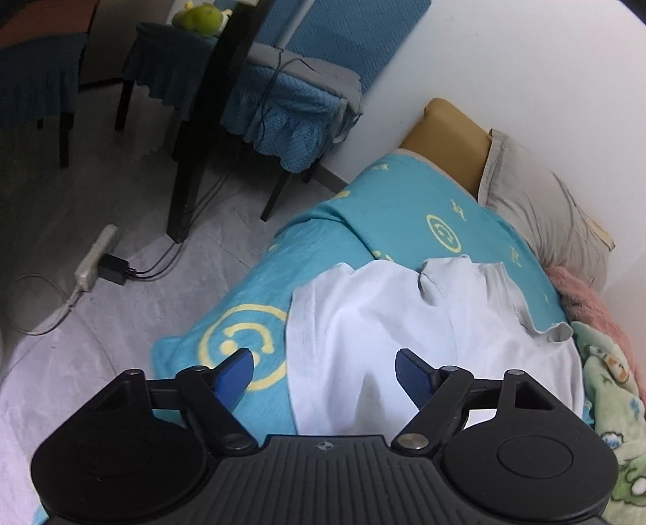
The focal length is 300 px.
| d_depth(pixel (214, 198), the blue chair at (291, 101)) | 20.0 cm |
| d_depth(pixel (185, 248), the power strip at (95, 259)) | 19.3 cm |
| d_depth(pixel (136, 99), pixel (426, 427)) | 86.8 cm |
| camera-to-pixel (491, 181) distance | 74.3 cm |
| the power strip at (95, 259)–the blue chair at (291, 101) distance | 56.4 cm |
